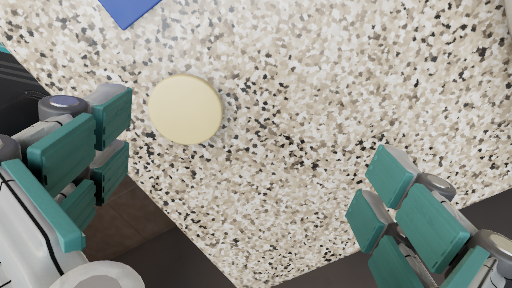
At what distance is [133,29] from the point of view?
259mm

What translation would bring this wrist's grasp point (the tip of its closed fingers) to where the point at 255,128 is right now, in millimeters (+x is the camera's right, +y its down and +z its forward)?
(2, -24, 155)

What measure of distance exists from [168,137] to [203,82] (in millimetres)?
68

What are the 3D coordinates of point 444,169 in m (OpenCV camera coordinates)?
(0.214, 0.029, 0.330)

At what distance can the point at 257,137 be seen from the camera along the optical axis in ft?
1.012

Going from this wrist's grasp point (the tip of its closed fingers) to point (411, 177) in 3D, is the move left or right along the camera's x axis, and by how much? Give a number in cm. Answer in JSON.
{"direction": "right", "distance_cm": 6.8}

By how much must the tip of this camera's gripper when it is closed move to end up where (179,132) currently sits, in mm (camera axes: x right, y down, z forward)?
(-74, -19, 142)

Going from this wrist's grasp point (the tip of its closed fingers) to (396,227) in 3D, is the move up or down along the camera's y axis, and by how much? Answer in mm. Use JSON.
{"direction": "down", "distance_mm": 30}

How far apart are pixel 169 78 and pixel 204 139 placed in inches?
2.66

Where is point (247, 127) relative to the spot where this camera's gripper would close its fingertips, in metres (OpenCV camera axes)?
(-0.006, -0.025, 0.154)

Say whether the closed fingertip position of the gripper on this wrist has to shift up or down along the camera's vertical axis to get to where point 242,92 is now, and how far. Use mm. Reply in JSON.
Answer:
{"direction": "up", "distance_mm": 58}

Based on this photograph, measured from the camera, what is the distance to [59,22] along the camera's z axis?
0.255 metres

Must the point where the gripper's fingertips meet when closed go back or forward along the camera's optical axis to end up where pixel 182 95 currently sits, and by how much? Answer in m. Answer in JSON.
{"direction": "forward", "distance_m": 0.124}

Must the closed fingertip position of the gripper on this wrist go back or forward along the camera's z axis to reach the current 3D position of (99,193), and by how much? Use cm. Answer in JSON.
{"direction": "back", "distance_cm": 2.5}

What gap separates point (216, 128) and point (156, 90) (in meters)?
0.066

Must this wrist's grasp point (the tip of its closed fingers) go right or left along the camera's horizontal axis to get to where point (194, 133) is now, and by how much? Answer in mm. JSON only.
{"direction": "left", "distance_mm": 59}

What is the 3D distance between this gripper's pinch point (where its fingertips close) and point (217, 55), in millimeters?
154

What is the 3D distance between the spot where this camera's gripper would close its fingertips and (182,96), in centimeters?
15.1

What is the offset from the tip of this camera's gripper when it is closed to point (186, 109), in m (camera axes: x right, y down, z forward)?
(-0.064, -0.041, 0.131)

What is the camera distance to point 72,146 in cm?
9.0
